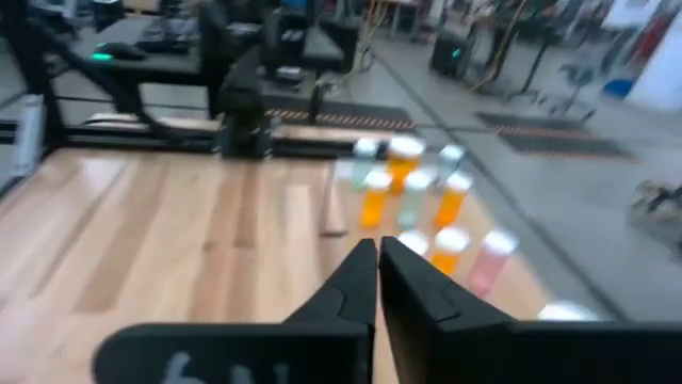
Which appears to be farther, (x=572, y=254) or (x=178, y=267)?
(x=572, y=254)

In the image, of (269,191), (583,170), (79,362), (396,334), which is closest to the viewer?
(396,334)

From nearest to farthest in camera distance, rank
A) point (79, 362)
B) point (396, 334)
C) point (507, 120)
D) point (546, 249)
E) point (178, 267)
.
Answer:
point (396, 334)
point (79, 362)
point (178, 267)
point (546, 249)
point (507, 120)

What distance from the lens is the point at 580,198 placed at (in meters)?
2.60

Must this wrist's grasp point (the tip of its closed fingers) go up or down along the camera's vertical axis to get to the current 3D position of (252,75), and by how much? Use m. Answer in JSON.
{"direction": "up", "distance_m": 0.257}

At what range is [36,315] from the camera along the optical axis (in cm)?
40.3

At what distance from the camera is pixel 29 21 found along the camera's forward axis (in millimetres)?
565

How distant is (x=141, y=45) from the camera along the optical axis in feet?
3.51

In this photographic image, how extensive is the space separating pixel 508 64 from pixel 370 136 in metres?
4.50

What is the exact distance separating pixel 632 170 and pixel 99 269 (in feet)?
13.31

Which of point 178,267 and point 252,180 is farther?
point 252,180

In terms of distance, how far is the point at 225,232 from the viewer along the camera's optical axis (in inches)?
22.32

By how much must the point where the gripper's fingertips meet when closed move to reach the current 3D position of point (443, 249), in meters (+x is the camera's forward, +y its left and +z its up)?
(0.192, -0.075, -0.030)

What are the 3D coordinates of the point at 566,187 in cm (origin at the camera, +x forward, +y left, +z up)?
(272.6, -175.7, 5.2)

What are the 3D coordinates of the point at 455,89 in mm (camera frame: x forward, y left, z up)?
(4502, -1437, 1368)

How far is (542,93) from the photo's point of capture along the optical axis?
14.811ft

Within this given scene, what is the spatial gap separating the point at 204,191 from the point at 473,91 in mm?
4524

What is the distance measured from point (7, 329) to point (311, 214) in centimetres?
42.2

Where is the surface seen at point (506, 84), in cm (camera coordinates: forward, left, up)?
(468.4, -219.8, 148.6)

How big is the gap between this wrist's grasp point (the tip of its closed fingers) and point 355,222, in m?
0.29

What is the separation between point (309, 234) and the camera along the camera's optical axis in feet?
1.96

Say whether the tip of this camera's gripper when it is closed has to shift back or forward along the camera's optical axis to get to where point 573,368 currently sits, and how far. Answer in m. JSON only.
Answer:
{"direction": "back", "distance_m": 0.075}

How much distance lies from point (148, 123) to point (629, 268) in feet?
8.18

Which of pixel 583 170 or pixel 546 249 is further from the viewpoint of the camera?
pixel 583 170

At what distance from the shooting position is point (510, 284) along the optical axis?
0.40 m

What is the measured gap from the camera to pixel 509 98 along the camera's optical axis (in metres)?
4.44

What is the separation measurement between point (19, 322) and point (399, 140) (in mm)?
500
